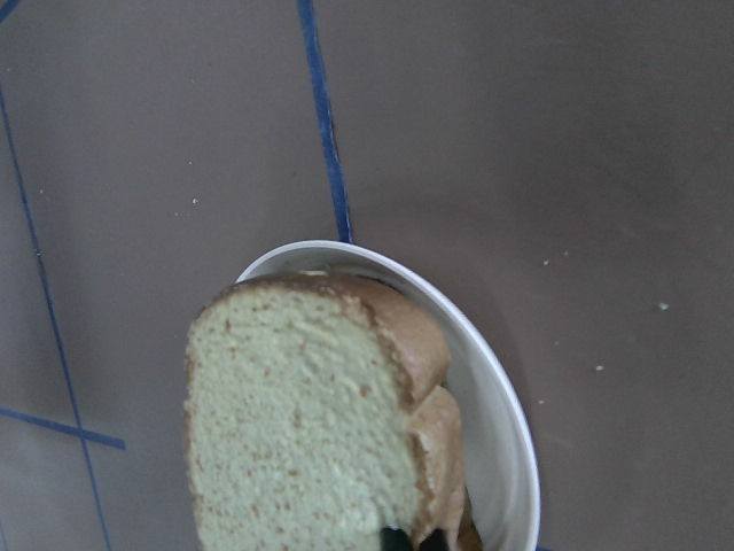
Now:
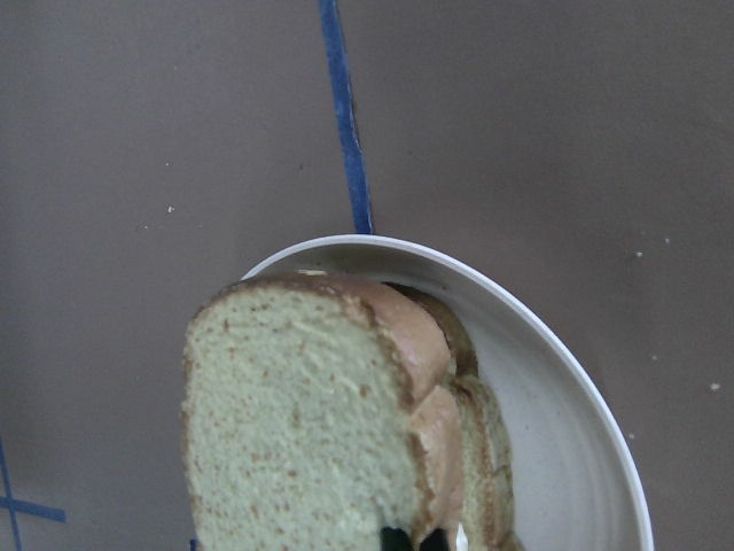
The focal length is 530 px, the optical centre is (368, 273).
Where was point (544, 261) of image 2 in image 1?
[477, 263]
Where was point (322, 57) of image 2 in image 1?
[308, 83]
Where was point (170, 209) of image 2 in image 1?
[194, 201]
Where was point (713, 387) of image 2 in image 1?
[598, 368]
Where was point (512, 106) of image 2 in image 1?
[453, 136]
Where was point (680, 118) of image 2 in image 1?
[576, 157]
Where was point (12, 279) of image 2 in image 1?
[70, 250]
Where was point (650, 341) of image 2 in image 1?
[553, 330]
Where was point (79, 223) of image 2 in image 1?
[122, 207]
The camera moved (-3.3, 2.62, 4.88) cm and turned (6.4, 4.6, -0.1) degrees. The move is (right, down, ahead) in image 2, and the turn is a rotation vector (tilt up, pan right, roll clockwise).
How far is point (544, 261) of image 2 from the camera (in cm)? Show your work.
Same point in image 1: (477, 263)
Lens distortion: small
Corrected for the turn = (477, 263) rotated by (-6.4, -4.6, 0.1) degrees = (434, 322)
Parallax in x = 434 - 544 = -110 px
Pixels from centre = 434 - 368 = 66 px
Depth = (focal length * move right - pixels from centre * move ahead) / parallax = (530 * (-3.3) - 66 * 4.88) / (-110) = (-1749 - 322.08) / (-110) = -2071.08 / (-110) = 18.8 cm
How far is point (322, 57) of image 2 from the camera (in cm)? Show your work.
Same point in image 1: (308, 83)
Lens distortion: small
Corrected for the turn = (308, 83) rotated by (-6.4, -4.6, 0.1) degrees = (267, 146)
Parallax in y = 146 - 57 = 89 px
Pixels from centre = 146 - 273 = -127 px
Depth = (focal length * move down - pixels from centre * move ahead) / parallax = (530 * 2.62 - (-127) * 4.88) / 89 = (1388.6 - (-619.76)) / 89 = 2008.36 / 89 = 22.6 cm
